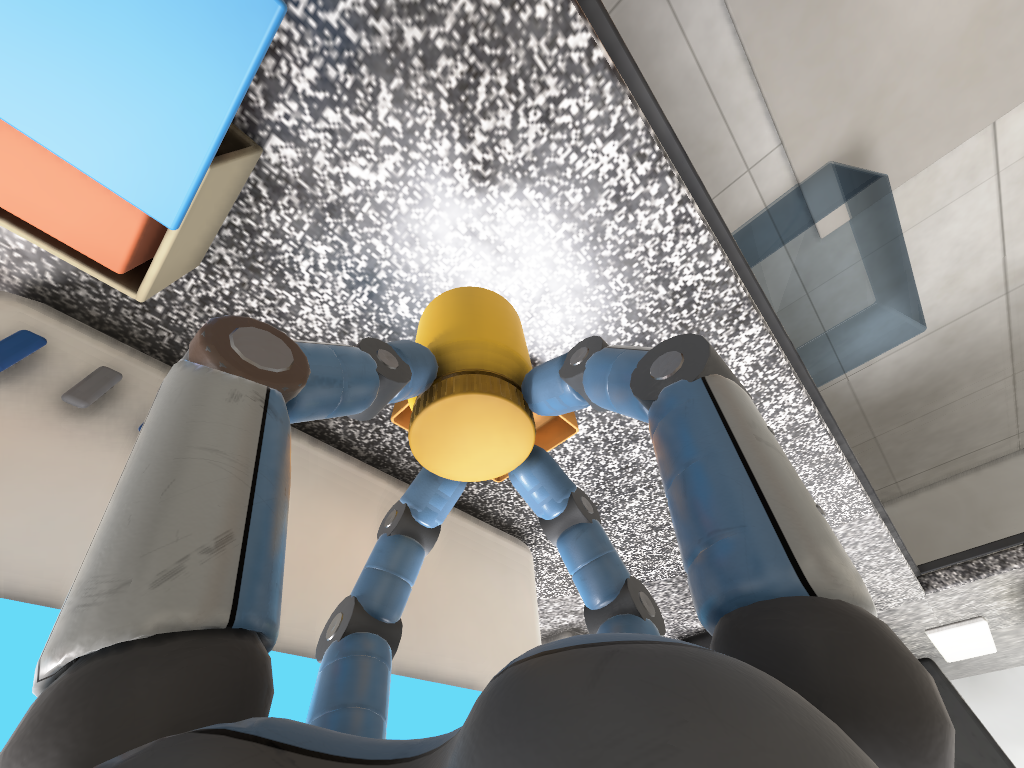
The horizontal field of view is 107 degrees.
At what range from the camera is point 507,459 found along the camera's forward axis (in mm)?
159

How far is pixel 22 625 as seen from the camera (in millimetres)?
258

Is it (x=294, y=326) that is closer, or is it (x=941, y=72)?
(x=294, y=326)

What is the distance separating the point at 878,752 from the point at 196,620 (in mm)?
74

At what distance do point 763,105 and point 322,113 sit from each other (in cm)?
130.0

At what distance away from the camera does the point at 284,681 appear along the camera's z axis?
1.124ft

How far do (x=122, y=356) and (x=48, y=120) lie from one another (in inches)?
10.35

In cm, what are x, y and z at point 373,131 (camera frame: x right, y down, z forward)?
(-12.3, -22.4, 33.5)

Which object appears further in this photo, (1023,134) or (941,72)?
(1023,134)

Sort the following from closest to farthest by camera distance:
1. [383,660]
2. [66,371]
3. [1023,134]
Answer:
[383,660]
[66,371]
[1023,134]

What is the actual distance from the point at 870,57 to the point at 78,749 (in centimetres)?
168.4

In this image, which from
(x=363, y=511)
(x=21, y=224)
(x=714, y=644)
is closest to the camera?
(x=714, y=644)

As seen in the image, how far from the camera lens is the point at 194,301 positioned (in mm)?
426

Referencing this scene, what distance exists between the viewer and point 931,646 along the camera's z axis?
1.477 meters

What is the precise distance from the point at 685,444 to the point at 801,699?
0.044 meters

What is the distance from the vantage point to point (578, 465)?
25.53 inches

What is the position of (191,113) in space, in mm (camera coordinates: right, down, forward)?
(-207, -175, 243)

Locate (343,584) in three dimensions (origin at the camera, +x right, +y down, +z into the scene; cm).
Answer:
(-20.2, 24.1, 45.3)

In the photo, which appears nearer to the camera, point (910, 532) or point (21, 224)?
point (21, 224)

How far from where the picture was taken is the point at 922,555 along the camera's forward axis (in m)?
2.249

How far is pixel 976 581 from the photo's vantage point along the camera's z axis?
1.078 m

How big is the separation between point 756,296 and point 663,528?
0.510 meters

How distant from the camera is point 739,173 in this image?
1.196 meters
